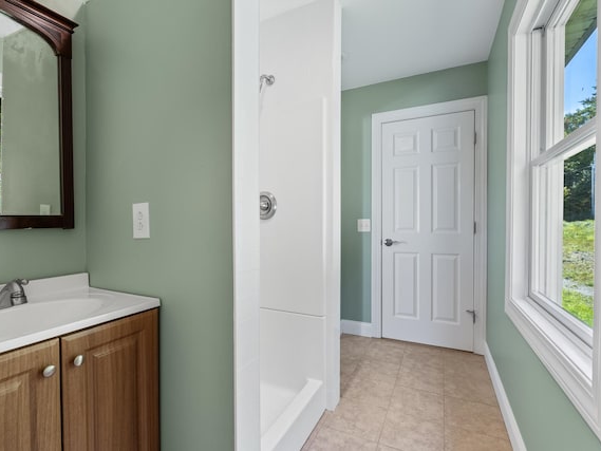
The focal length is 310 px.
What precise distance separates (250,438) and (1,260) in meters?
1.08

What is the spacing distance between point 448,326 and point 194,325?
7.84 feet

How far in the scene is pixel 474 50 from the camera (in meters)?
2.42

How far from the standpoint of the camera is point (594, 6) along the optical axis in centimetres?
103

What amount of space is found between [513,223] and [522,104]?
61 centimetres

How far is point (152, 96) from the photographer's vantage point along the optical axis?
3.67ft

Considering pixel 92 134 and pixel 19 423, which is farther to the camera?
pixel 92 134

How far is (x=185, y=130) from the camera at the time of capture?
3.44ft

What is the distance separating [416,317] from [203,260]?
7.77 feet

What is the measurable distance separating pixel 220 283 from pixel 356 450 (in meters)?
1.13

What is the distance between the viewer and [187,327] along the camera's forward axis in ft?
3.49

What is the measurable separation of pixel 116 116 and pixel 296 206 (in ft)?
3.25

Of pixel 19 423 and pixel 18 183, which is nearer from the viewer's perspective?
pixel 19 423

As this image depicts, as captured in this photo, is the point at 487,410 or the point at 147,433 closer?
the point at 147,433

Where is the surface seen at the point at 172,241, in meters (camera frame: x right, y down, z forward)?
(-0.45, 0.06, 1.09)

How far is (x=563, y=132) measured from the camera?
1326 mm

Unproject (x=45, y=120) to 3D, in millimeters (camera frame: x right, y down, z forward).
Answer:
(-998, -409, 1197)

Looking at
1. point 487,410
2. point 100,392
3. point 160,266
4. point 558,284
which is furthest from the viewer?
point 487,410

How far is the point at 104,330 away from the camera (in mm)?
922

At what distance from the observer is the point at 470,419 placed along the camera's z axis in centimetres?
173

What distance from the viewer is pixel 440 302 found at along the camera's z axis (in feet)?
8.99

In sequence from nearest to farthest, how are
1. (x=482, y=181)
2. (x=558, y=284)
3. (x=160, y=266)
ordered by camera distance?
(x=160, y=266), (x=558, y=284), (x=482, y=181)

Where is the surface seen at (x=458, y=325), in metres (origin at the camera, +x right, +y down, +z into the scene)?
(1.34, 0.85, 2.68)
